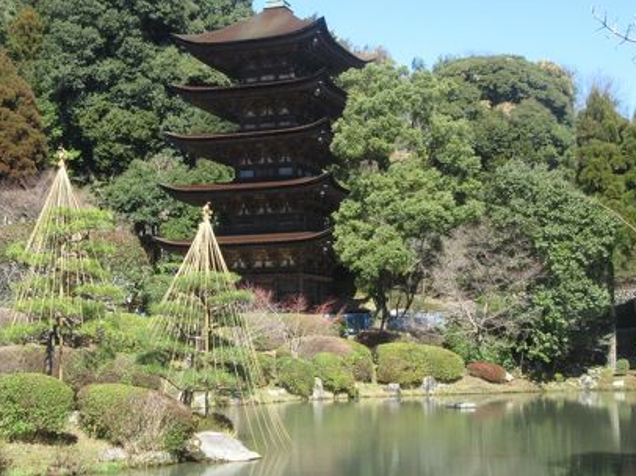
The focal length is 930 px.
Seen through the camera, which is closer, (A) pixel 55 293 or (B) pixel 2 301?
(A) pixel 55 293

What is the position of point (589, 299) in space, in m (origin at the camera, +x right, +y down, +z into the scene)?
(8.25, 1.88, 28.24)

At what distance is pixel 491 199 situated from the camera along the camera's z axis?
3055 cm

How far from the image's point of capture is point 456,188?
30742mm

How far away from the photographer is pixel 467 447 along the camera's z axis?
55.5 ft

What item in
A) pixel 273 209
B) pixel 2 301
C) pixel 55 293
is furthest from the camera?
pixel 273 209

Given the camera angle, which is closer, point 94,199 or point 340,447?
point 340,447

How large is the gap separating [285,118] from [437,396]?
1275 cm

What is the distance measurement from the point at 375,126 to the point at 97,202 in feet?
39.8

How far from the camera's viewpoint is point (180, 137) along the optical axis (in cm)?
3386

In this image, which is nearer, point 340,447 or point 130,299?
point 340,447

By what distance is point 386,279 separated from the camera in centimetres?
3031

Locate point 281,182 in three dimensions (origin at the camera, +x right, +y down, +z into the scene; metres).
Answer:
(-1.27, -1.92, 32.09)

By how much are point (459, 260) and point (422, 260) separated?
1.54 m

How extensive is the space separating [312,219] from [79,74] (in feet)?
42.7

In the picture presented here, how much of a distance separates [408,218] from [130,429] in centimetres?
1668

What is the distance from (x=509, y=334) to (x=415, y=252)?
13.1 ft

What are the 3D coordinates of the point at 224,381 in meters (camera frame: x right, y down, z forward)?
(-1.53, 2.35, 15.31)

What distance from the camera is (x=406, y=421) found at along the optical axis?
2070 centimetres

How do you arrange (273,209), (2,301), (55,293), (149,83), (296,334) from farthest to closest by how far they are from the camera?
1. (149,83)
2. (273,209)
3. (296,334)
4. (2,301)
5. (55,293)

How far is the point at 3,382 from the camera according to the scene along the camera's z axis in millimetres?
13222

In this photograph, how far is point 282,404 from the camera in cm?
2353

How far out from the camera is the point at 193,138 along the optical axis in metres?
33.8
